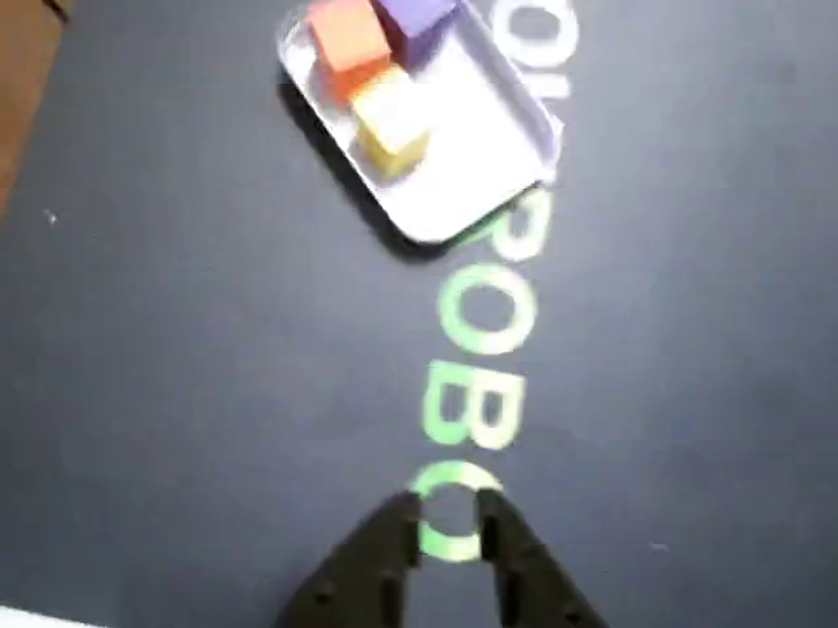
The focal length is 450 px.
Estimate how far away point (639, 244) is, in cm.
20.9
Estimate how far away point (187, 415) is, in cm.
17.6
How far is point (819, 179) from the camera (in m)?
0.230
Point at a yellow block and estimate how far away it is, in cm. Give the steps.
Location: (390, 110)
Endpoints: (361, 145), (424, 99)
Span in the image = √((424 - 361)² + (145 - 99)²) = 78 px
Actual span ≈ 3.0 cm
Depth = focal length × actual span / span in the image = 450 × 3.0 / 78 = 17.3 cm
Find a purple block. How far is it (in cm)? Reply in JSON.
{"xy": [414, 25], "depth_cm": 17.5}
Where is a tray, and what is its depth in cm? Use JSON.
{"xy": [495, 147], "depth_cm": 20.0}
